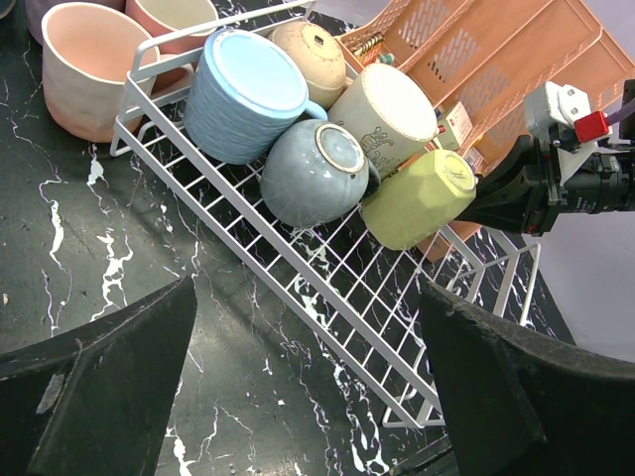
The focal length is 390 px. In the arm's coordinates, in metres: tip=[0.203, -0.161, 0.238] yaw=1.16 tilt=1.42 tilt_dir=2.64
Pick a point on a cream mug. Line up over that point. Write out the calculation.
Cream mug: pixel (91, 40)
Where the gripper would land: (162, 381)
Error right in the picture ≈ -0.132 m
Error up in the picture ≈ 0.269 m
Picture right, in the arm's axes = (cos(yaw), sin(yaw)) = (cos(1.16), sin(1.16)) = (0.399, 0.917)
Picture up, in the arm's axes = (-sin(yaw), cos(yaw)) = (-0.917, 0.399)
Move = error right · picture right + error up · picture up = -0.132 · (0.399, 0.917) + 0.269 · (-0.917, 0.399) = (-0.299, -0.014) m
Goal = tip + move = (0.203, -0.161) + (-0.299, -0.014) = (-0.096, -0.175) m
Distance to move = √((-0.299)² + (-0.014)²) = 0.299 m
Lined up before the move (within 0.02 m)? 0.299 ≥ 0.02, so no
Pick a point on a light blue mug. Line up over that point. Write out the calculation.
Light blue mug: pixel (250, 91)
Where the gripper would land: (162, 381)
Error right in the picture ≈ -0.002 m
Error up in the picture ≈ 0.212 m
Picture right, in the arm's axes = (cos(yaw), sin(yaw)) = (cos(1.16), sin(1.16)) = (0.399, 0.917)
Picture up, in the arm's axes = (-sin(yaw), cos(yaw)) = (-0.917, 0.399)
Move = error right · picture right + error up · picture up = -0.002 · (0.399, 0.917) + 0.212 · (-0.917, 0.399) = (-0.195, 0.083) m
Goal = tip + move = (0.203, -0.161) + (-0.195, 0.083) = (0.008, -0.078) m
Distance to move = √((-0.195)² + 0.083²) = 0.212 m
Lined up before the move (within 0.02 m)? 0.212 ≥ 0.02, so no
